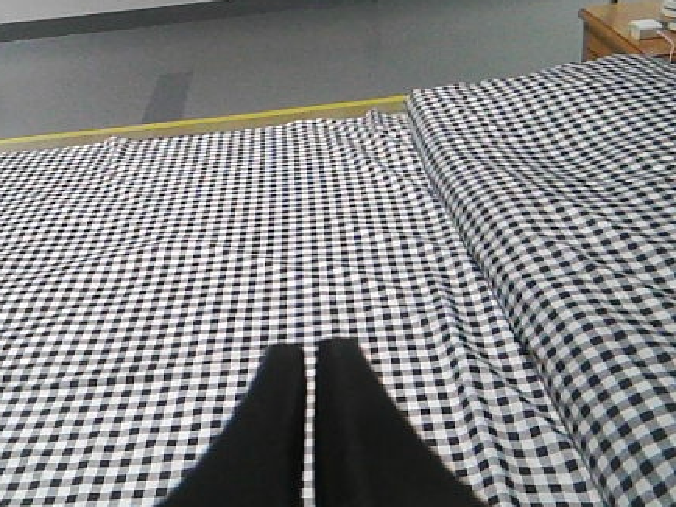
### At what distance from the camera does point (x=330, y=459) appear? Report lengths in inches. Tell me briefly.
From where the picture was taken, point (x=330, y=459) is about 3.7in away.

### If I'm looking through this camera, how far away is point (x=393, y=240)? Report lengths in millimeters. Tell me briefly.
From the lens, point (x=393, y=240) is about 1075mm away.

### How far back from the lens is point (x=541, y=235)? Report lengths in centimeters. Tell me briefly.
The camera sees point (x=541, y=235) at a depth of 91.1cm.

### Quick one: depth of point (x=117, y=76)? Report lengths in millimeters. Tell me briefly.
Point (x=117, y=76) has a depth from the camera of 3687mm.

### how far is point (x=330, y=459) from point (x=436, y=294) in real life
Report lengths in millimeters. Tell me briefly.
Point (x=436, y=294) and point (x=330, y=459) sit about 866mm from each other.

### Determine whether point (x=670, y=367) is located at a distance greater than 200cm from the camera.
no

